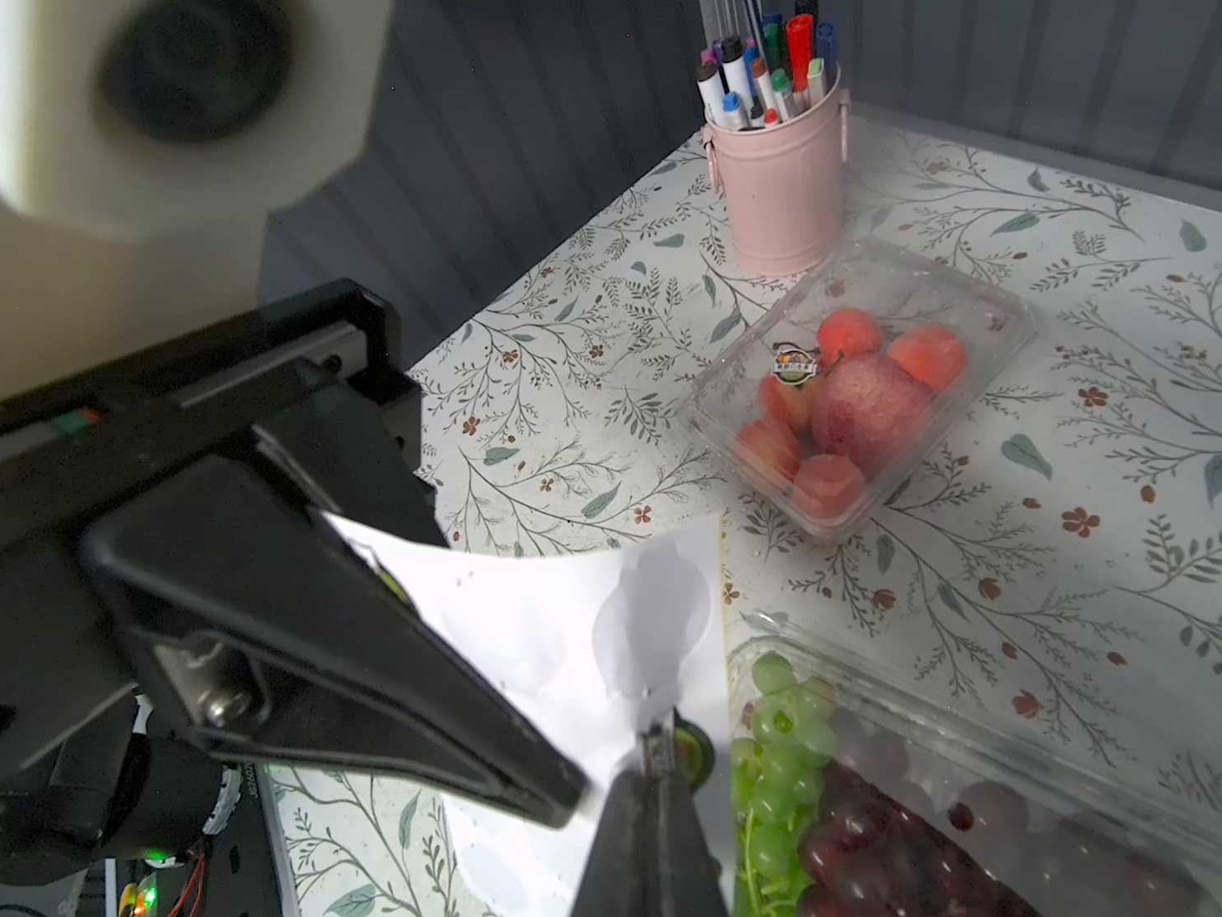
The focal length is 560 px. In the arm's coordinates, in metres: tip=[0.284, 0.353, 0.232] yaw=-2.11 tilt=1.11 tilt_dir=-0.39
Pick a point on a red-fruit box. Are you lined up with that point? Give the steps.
Red-fruit box: at (843, 388)
Spot straight below the gripper: (659, 806)
Error right in the image ≈ 0.064 m
Error up in the image ≈ 0.204 m
Image right, in the arm's axes = (cos(yaw), sin(yaw)) = (cos(-2.11), sin(-2.11)) = (-0.513, -0.858)
Image up, in the arm's axes = (-sin(yaw), cos(yaw)) = (0.858, -0.513)
Move = error right * image right + error up * image up = 0.064 * (-0.513, -0.858) + 0.204 * (0.858, -0.513) = (0.142, -0.160) m
Goal = tip + move = (0.284, 0.353) + (0.142, -0.160) = (0.426, 0.193) m
Distance to move = sqrt(0.142^2 + (-0.160)^2) = 0.214 m
Lined up (within 0.02 m)? 0.214 >= 0.02, so no
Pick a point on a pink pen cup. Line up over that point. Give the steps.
Pink pen cup: at (772, 167)
Spot straight below the gripper: (659, 806)
Error right in the image ≈ 0.051 m
Error up in the image ≈ 0.388 m
Image right, in the arm's axes = (cos(yaw), sin(yaw)) = (cos(-2.11), sin(-2.11)) = (-0.513, -0.858)
Image up, in the arm's axes = (-sin(yaw), cos(yaw)) = (0.858, -0.513)
Move = error right * image right + error up * image up = 0.051 * (-0.513, -0.858) + 0.388 * (0.858, -0.513) = (0.307, -0.243) m
Goal = tip + move = (0.284, 0.353) + (0.307, -0.243) = (0.591, 0.110) m
Distance to move = sqrt(0.307^2 + (-0.243)^2) = 0.392 m
Already lined up (within 0.02 m)? 0.392 >= 0.02, so no
